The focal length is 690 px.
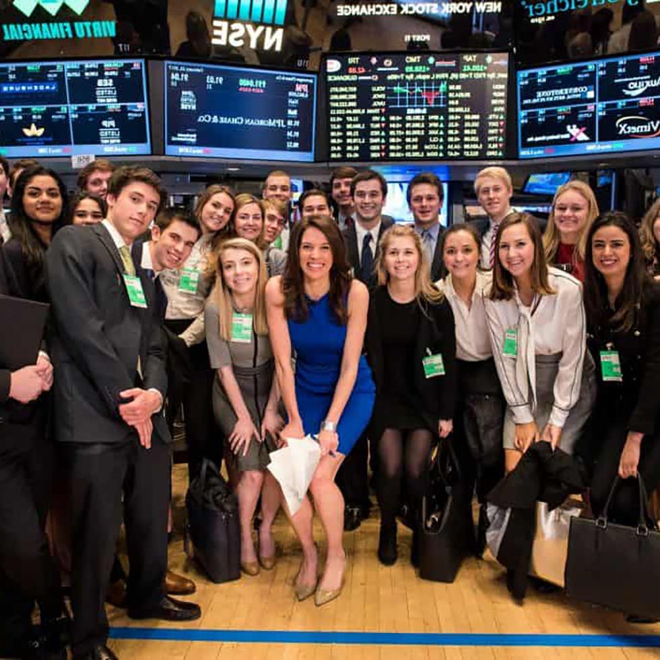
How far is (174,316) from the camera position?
11.5 ft

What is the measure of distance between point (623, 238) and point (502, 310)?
1.90ft

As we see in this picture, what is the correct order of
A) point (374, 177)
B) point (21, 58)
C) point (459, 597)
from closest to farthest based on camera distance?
point (459, 597) < point (374, 177) < point (21, 58)

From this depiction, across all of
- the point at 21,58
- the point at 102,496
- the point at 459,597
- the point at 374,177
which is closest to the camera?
the point at 102,496

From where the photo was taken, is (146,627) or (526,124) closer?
(146,627)

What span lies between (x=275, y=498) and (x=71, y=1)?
163 inches

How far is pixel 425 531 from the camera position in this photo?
310cm

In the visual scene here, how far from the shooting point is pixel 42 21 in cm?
517

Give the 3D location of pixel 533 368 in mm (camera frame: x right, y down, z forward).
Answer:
(884, 165, 2973)

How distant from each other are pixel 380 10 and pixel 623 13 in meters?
1.76

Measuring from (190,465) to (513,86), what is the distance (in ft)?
11.7

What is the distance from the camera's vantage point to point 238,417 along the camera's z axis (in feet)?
10.5

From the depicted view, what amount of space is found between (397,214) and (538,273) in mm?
2681

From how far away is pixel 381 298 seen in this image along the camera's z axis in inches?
128

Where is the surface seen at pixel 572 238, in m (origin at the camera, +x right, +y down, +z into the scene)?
(1.26, -0.48, 3.57)

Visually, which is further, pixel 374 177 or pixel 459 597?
pixel 374 177

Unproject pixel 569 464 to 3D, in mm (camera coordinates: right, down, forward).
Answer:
(1002, 562, 2867)

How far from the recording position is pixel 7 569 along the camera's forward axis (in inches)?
91.4

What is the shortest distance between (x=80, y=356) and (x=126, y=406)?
229mm

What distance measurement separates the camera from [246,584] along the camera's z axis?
10.2ft

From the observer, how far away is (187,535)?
10.8 ft

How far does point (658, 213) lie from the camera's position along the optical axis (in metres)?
3.47

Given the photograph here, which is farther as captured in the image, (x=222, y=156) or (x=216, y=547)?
(x=222, y=156)
